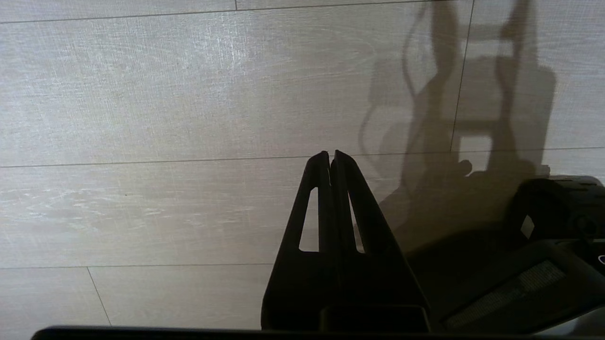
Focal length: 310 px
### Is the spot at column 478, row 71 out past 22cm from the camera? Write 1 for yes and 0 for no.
1

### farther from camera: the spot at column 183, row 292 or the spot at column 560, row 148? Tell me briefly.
It would be the spot at column 183, row 292.

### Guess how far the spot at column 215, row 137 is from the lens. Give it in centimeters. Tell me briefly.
Depth: 44.3cm.

